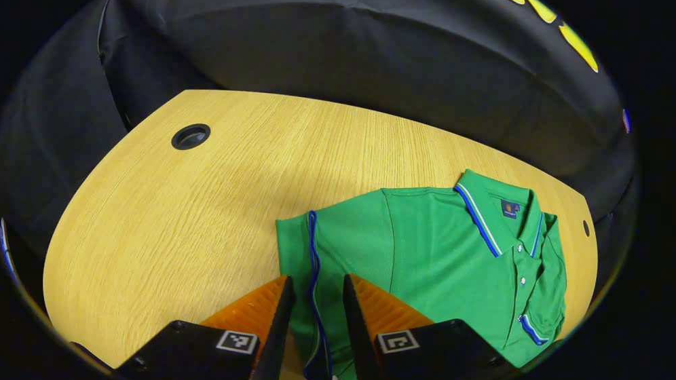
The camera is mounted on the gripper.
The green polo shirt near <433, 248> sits 0.18m from the camera.
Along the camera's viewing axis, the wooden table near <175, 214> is 0.15m out.
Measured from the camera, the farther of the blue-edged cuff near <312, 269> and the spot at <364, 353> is the blue-edged cuff near <312, 269>.
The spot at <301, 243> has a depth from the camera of 0.16m.
